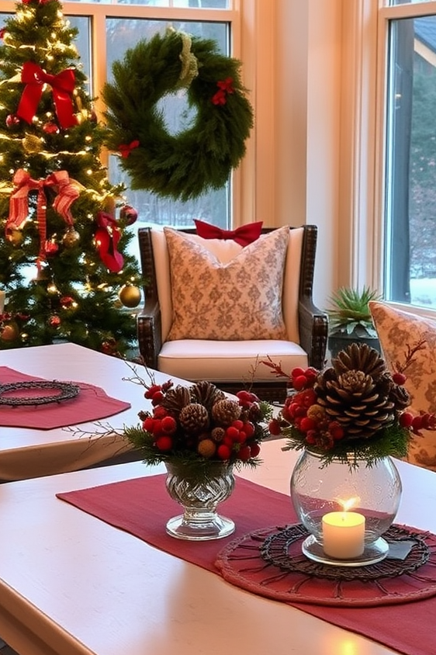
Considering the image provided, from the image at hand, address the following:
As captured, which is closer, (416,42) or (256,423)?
(256,423)

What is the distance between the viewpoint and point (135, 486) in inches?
85.0

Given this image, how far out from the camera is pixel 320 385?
1.66 m

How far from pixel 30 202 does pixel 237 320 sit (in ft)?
3.76

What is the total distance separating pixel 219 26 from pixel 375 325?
143 inches

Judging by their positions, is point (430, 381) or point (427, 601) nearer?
point (427, 601)

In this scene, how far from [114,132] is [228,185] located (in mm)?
844

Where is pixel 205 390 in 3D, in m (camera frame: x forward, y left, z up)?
(1.82, 0.02, -0.10)

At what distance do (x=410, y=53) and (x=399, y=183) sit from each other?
2.08 feet

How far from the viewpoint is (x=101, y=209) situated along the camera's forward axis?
527cm

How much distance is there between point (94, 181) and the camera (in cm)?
535

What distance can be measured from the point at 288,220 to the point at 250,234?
0.92 meters

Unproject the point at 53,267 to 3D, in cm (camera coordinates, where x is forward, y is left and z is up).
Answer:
(524, 75, 27)

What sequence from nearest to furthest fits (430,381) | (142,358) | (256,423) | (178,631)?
(178,631), (256,423), (430,381), (142,358)

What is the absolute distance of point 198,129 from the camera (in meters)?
5.76

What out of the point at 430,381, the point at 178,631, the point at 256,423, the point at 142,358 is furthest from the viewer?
the point at 142,358

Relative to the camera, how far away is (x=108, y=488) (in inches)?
84.6

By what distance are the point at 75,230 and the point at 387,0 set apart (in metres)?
1.90

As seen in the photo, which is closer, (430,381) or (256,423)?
(256,423)

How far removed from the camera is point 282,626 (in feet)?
4.98

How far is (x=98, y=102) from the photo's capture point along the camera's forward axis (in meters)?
5.76

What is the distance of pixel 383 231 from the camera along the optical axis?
579 centimetres

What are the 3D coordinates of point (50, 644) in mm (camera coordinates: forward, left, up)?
(1536, 220, -415)
